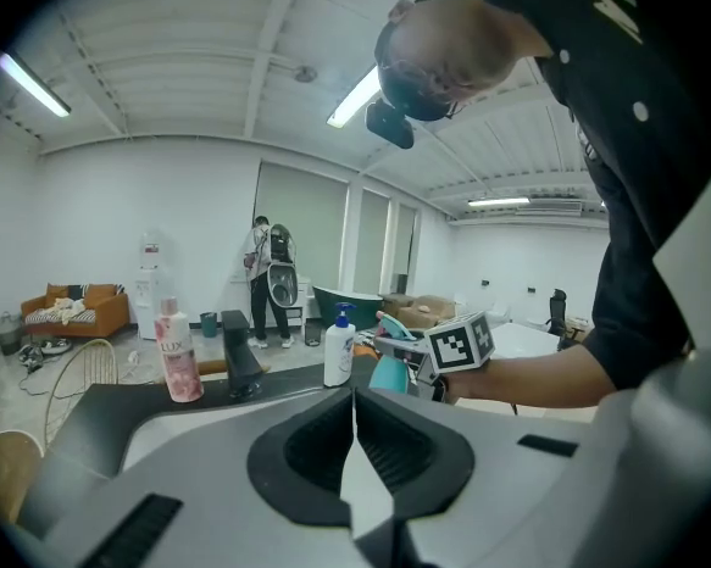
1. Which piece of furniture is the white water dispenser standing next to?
The white water dispenser is standing next to the orange sofa.
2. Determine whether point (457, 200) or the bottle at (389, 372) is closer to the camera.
the bottle at (389, 372)
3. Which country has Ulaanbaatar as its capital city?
Ulaanbaatar is the capital city of Mongolia.
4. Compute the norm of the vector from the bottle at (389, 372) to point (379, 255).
3.5 m
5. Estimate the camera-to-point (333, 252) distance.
3.2 m
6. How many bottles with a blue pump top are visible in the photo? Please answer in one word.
One
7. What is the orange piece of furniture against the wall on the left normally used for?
Sitting on
